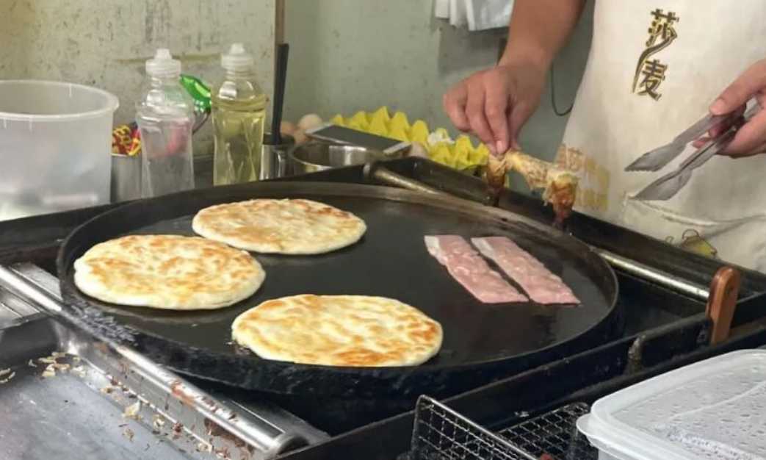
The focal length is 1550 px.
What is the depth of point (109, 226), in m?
1.604
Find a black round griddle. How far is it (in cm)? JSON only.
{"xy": [356, 275], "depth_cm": 155.9}
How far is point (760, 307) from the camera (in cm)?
147.2
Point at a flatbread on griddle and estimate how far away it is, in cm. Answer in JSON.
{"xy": [338, 331], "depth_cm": 139.8}
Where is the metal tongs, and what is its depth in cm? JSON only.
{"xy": [694, 159], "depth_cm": 155.3}
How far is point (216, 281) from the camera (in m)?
1.472
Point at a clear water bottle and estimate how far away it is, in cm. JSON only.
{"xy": [164, 128], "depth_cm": 175.5}
